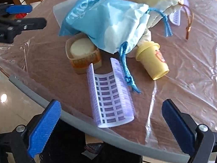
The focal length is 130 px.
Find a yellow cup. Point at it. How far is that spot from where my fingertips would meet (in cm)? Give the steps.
Where the fingertips would meet: pixel (113, 102), depth ≈ 12.9 cm
Yellow cup: pixel (151, 59), depth ≈ 15.3 cm
Forward = object depth - fingertip depth = 15.3 - 12.9 = 2.4 cm
Right of the fingertips ≈ 4.7 cm
Down from the fingertips ≈ -4.6 cm
Total distance = √(forward² + right² + down²) = √(2.4² + 4.7² + (-4.6)²) = 7.0 cm
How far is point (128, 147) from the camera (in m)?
0.108
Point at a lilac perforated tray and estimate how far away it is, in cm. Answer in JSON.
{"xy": [108, 95], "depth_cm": 14.1}
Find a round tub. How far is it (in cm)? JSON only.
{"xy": [82, 53], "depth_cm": 16.3}
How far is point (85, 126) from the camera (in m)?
0.125
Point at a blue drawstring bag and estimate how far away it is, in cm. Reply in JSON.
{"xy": [105, 21], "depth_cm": 15.1}
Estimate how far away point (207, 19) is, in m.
0.230
